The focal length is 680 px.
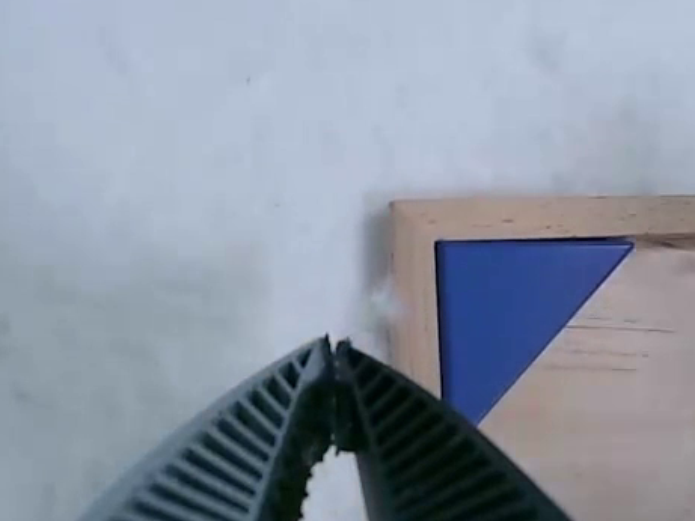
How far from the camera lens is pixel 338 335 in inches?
5.82

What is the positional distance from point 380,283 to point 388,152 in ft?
0.096

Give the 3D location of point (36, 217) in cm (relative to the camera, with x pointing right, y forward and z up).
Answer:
(-6.4, 14.3, 0.9)

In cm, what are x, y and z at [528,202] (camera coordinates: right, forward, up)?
(3.9, 14.8, 1.3)

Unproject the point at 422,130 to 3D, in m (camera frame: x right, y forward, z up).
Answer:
(0.017, 0.152, 0.029)

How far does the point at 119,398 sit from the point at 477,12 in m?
0.115

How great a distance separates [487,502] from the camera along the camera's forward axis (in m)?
0.091

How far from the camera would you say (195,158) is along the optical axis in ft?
0.482

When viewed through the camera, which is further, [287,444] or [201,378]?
[201,378]

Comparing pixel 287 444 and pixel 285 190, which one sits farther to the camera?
pixel 285 190

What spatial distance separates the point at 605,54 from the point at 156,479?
0.131 meters

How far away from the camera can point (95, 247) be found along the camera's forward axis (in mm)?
144

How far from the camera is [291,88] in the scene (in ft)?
0.491

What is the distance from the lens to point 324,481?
0.147 m

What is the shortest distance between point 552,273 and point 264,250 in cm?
6.1

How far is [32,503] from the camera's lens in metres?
0.141

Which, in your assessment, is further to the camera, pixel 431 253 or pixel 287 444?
pixel 431 253

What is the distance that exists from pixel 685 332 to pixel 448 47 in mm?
83

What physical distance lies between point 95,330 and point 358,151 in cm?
6.7

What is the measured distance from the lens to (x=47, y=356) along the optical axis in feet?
0.467

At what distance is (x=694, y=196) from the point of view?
15.4 centimetres
